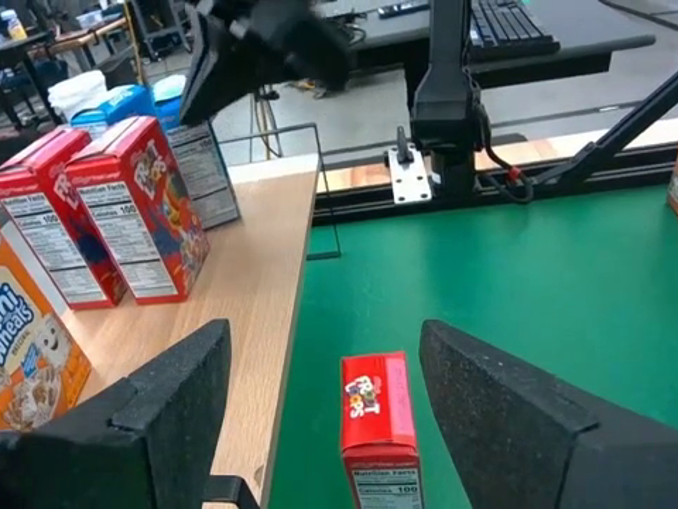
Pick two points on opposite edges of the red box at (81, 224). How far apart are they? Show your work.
Actual size ~ 12.7 cm
Edges: (28, 145), (125, 290)
Size in pixels = sqrt((125 - 28)**2 + (290 - 145)**2) = 174 px
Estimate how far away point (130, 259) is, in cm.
32.8
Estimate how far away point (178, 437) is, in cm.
7.0
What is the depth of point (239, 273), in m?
0.363
